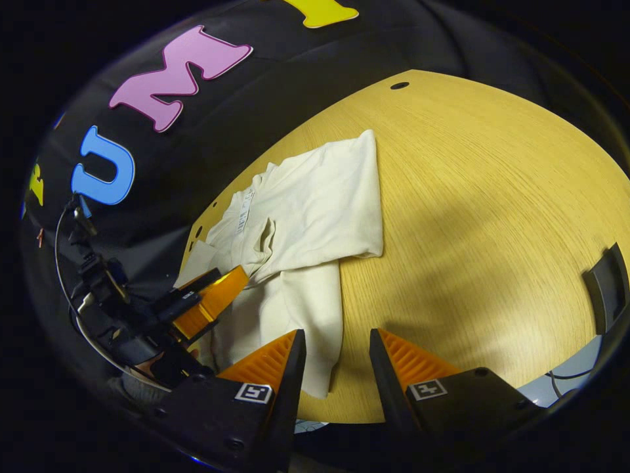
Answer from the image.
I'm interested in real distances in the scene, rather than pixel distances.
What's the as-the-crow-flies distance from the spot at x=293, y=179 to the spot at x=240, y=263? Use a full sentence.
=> Measured in 3D, the distance from the spot at x=293, y=179 to the spot at x=240, y=263 is 20.6 centimetres.
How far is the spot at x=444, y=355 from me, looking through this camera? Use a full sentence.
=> Seen from the camera, the spot at x=444, y=355 lies at a depth of 12.1 centimetres.
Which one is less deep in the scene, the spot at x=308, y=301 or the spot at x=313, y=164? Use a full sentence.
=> Of the spot at x=308, y=301 and the spot at x=313, y=164, the camera is closer to the spot at x=308, y=301.
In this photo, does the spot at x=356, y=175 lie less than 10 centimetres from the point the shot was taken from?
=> no
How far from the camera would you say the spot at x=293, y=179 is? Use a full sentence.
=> The distance between the lens and the spot at x=293, y=179 is 40.1 centimetres.
